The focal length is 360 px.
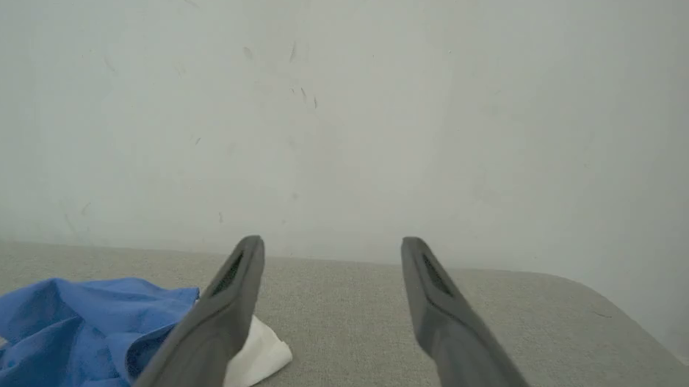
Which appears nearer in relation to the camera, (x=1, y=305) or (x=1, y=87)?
(x=1, y=305)

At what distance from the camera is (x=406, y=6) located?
0.498m

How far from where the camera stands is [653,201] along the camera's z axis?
23.78 inches

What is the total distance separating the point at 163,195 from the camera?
1.911ft

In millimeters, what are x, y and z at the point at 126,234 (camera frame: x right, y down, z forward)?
(-375, 70, 606)

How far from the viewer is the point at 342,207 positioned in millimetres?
597

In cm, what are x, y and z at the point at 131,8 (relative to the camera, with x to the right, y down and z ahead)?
(-29.3, -25.4, 48.4)

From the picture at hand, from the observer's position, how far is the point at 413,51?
51.8cm

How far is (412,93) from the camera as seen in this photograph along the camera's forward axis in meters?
0.537

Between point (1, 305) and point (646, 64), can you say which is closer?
point (1, 305)

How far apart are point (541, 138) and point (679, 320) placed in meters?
0.499

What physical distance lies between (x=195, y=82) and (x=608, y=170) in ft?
2.143

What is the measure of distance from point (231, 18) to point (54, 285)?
1.331ft

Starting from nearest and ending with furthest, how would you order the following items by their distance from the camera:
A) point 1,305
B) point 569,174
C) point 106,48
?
point 1,305 < point 106,48 < point 569,174

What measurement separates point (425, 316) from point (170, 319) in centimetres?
18.8

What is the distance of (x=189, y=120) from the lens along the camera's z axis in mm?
540

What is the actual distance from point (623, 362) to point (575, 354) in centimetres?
4.8

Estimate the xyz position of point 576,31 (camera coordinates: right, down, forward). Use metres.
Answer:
(0.325, -0.227, 0.514)

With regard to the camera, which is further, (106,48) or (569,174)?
(569,174)

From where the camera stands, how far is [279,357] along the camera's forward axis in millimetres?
289

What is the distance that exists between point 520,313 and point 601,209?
32.5cm

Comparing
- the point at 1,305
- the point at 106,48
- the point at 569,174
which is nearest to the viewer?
the point at 1,305

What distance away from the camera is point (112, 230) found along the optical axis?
0.603 meters
